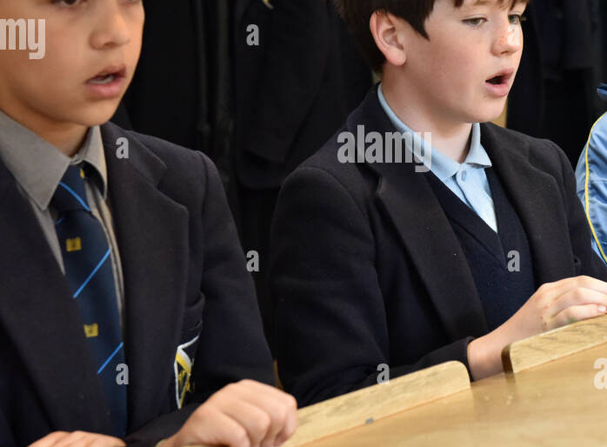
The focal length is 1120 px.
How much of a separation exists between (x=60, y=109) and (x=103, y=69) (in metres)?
0.07

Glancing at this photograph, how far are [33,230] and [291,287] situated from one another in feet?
1.49

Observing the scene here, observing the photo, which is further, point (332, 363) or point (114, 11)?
point (332, 363)

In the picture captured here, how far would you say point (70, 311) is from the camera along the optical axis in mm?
1297

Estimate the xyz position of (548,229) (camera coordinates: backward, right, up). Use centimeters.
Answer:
(-175, 39, -1)

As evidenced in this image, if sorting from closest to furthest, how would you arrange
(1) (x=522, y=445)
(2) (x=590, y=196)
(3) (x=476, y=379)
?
(1) (x=522, y=445)
(3) (x=476, y=379)
(2) (x=590, y=196)

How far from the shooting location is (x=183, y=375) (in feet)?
4.77

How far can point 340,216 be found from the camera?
1.64m

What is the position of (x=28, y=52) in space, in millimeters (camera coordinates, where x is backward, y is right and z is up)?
(-1285, -309, 193)

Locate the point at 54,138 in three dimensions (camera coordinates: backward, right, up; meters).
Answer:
(-1.36, -0.30, 0.10)

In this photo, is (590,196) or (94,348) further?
(590,196)

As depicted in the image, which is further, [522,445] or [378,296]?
[378,296]

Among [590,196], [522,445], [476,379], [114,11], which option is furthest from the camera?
[590,196]

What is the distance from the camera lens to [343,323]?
160cm

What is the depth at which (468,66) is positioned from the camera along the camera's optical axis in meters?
1.68

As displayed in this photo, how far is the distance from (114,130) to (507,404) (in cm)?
62

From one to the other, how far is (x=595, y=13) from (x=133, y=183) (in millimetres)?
2809

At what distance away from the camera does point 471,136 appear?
1.78 metres

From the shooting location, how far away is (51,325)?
4.22ft

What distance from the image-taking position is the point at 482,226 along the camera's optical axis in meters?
1.73

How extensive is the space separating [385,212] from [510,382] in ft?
1.41

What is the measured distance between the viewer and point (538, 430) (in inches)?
44.1

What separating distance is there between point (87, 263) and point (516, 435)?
0.56 meters
